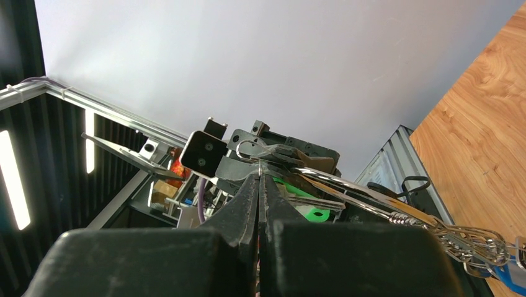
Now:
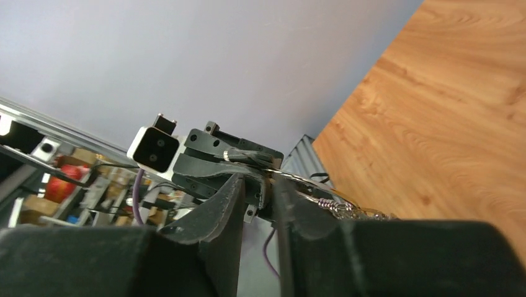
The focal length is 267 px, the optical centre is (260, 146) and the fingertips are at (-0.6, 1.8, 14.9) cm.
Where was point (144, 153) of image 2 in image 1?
[192, 158]
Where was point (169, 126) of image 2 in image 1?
[218, 129]
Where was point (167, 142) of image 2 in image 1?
[215, 146]
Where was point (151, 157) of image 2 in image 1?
[199, 162]
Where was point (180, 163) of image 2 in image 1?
[222, 167]
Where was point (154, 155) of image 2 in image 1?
[203, 159]
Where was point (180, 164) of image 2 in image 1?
[222, 167]
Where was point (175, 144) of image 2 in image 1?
[224, 147]
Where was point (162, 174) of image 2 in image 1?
[211, 178]
